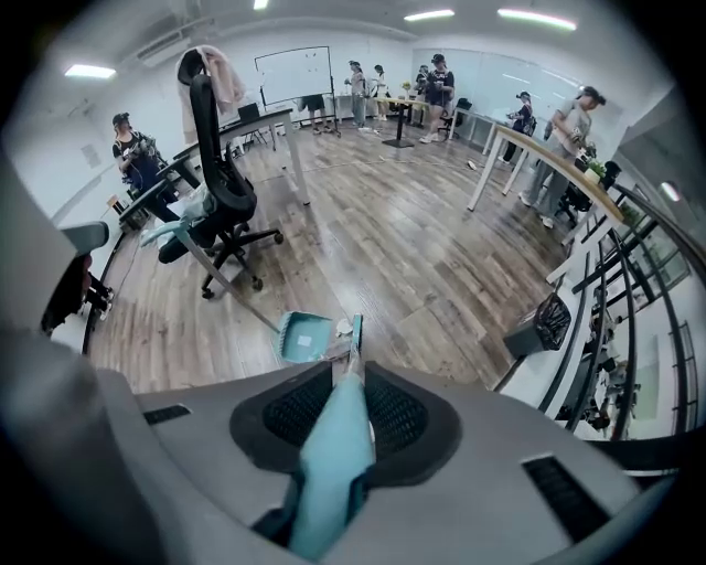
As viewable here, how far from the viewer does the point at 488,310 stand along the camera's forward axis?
2.622ft

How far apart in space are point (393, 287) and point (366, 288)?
0.149m

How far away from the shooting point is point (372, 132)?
273.8 centimetres

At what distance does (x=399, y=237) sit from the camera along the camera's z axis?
3.627ft

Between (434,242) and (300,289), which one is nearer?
(300,289)

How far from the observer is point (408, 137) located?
101.35 inches

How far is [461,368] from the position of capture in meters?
0.664

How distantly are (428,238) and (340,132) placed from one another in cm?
309.6

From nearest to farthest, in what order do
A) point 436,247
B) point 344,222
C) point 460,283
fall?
point 460,283
point 436,247
point 344,222

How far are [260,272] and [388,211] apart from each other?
1.059 metres

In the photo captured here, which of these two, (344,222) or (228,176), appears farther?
(344,222)

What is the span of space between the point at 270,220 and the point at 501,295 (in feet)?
5.942

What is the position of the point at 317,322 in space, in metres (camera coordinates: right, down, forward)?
(-0.173, 0.214, 0.821)

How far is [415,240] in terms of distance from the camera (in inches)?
42.87

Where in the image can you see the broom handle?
(331, 457)

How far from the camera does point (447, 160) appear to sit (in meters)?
1.921

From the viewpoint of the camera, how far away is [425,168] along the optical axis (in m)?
1.727

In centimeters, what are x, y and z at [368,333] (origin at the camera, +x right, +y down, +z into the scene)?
(8.7, 26.0, 78.7)
